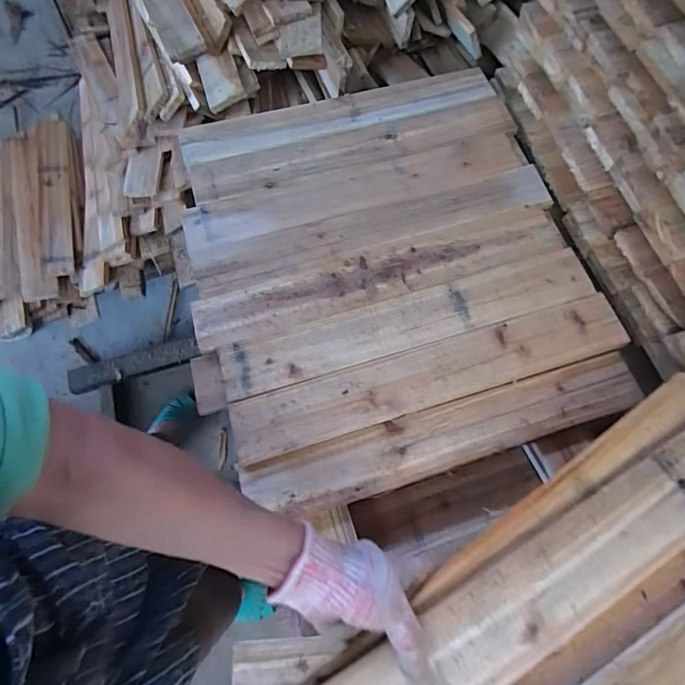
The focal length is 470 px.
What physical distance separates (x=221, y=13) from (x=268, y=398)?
2.463ft

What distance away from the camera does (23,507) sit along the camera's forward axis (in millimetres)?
326

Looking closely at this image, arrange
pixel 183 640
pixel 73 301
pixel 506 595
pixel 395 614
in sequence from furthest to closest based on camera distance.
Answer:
pixel 73 301 → pixel 183 640 → pixel 506 595 → pixel 395 614

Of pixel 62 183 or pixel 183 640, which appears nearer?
pixel 183 640

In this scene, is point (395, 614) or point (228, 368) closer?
point (395, 614)

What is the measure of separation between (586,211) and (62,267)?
3.814 ft

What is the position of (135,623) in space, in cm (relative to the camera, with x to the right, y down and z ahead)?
(-23.2, 31.3, 56.5)

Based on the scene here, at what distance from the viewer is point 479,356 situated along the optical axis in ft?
1.872

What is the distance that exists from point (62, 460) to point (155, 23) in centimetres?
97.8

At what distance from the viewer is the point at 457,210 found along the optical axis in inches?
25.18

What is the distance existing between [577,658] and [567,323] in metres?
0.351

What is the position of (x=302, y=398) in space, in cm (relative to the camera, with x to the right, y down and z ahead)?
(-4.6, 6.4, 56.1)

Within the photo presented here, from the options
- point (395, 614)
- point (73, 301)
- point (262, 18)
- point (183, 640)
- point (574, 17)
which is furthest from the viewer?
point (73, 301)

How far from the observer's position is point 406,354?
0.576 m

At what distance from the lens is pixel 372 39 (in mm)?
855

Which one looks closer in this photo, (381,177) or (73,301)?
(381,177)

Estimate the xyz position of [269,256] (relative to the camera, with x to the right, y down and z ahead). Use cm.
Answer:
(-9.7, -11.8, 62.5)

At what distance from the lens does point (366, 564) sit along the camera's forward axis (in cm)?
39.8

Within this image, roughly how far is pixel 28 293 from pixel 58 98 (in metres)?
1.159

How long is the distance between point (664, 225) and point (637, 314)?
0.439ft

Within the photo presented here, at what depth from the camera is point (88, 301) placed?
4.050ft

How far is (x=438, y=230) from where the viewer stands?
2.074 feet

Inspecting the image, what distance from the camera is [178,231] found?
3.697ft
